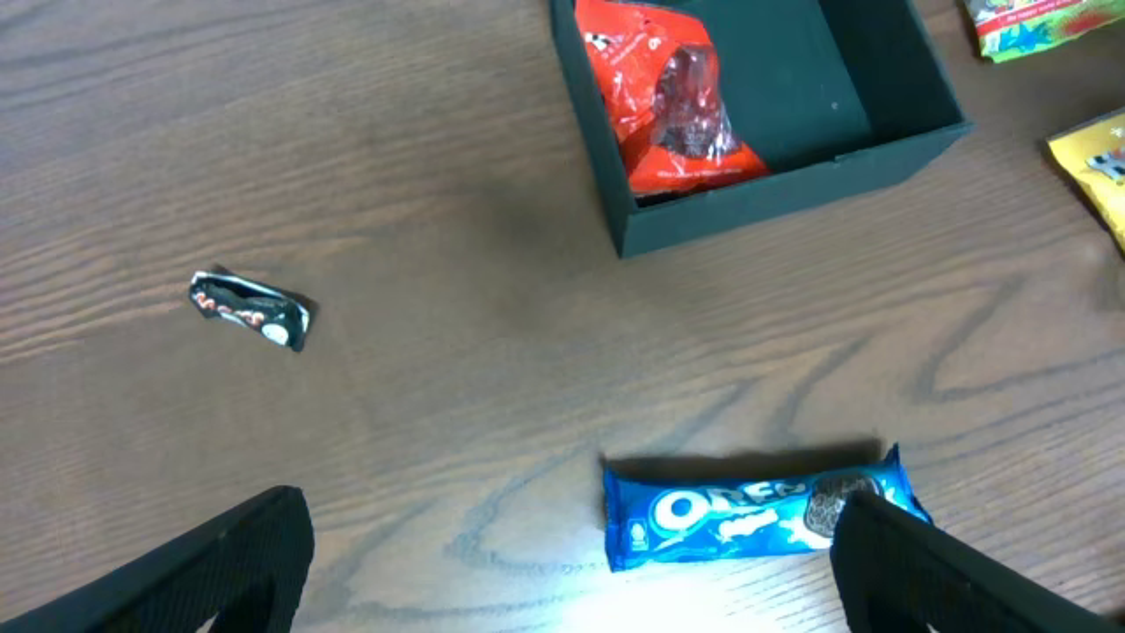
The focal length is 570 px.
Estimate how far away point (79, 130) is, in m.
0.42
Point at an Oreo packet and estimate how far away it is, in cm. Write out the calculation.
Location: (721, 519)
Edges: (608, 520), (913, 495)
Apparent size = √((913 − 608)² + (520 − 495)²) = 306 px
Physical size ≈ 16.9 cm
Depth = focal length × physical size / apparent size = 570 × 16.9 / 306 = 31.5 cm
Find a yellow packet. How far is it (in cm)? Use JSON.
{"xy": [1087, 148], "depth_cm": 37.1}
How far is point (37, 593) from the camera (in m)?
0.35
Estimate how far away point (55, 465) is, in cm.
36.8
